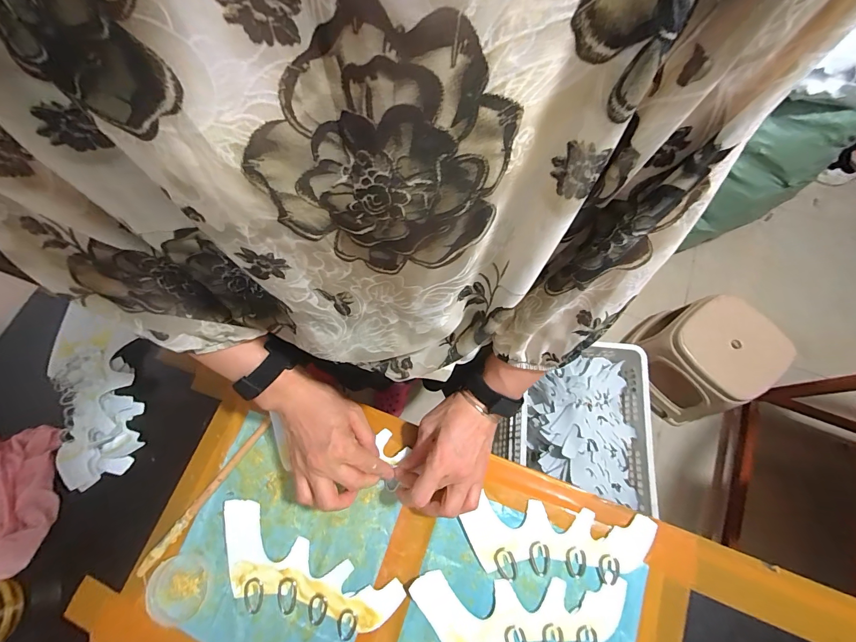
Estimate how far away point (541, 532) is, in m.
0.384
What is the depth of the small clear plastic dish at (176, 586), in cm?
38.8
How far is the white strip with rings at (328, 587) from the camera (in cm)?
38.9
